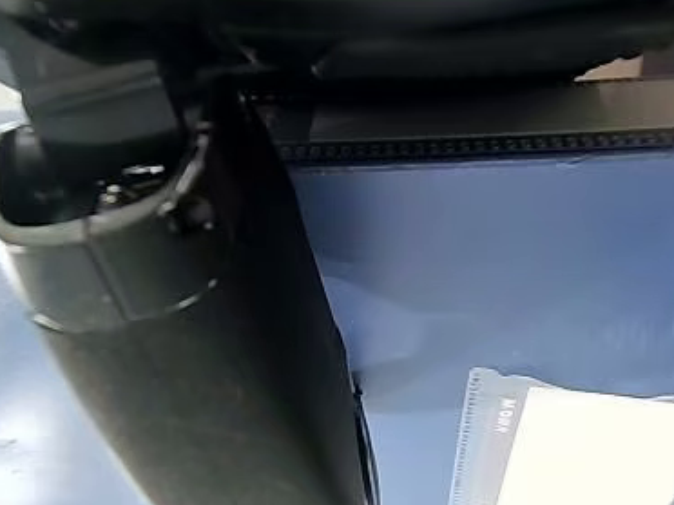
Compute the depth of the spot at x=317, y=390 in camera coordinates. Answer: ~7.6 centimeters
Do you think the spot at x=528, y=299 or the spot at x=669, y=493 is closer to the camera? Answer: The spot at x=528, y=299
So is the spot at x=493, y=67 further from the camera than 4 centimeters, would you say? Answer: Yep
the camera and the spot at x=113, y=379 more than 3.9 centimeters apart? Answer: Yep
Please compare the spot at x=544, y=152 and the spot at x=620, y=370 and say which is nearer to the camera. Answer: The spot at x=544, y=152
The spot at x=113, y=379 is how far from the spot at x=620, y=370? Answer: ~9.5 centimeters
